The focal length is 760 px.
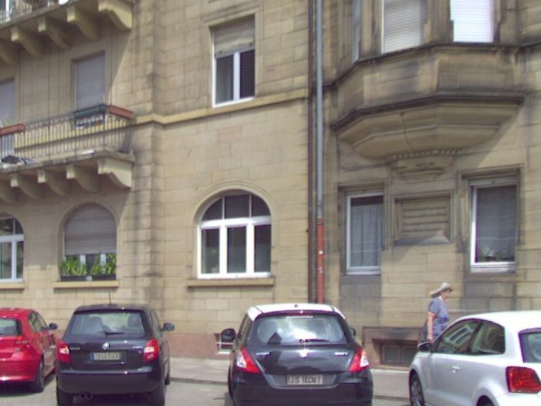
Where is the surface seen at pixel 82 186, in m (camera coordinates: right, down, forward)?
(-4.44, -0.42, 17.85)

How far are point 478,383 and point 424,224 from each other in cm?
647

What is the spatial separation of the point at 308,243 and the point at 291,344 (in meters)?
6.63

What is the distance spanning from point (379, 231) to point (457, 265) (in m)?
1.71

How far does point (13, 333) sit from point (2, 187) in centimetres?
786

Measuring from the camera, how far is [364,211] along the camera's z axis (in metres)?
15.6

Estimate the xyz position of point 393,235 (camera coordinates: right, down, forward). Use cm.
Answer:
(220, 62, 1493)

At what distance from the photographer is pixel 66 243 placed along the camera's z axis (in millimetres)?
18790

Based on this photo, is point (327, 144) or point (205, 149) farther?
point (205, 149)

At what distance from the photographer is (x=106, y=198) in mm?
18023

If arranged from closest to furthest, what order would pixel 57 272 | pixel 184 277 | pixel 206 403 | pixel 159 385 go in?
pixel 159 385 → pixel 206 403 → pixel 184 277 → pixel 57 272

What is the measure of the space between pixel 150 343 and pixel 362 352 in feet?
9.94

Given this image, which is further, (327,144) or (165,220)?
(165,220)

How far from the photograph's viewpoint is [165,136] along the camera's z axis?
58.4 ft

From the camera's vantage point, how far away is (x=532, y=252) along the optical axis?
1374cm

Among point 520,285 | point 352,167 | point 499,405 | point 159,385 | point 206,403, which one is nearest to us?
point 499,405

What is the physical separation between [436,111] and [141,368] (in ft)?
21.9

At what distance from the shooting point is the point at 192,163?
1735 cm

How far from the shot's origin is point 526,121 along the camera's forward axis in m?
14.0

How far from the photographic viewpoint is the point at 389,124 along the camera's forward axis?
558 inches

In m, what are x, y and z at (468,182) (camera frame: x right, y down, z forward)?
(3.38, -0.29, 14.51)

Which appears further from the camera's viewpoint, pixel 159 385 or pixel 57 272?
pixel 57 272

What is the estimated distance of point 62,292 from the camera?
18465mm
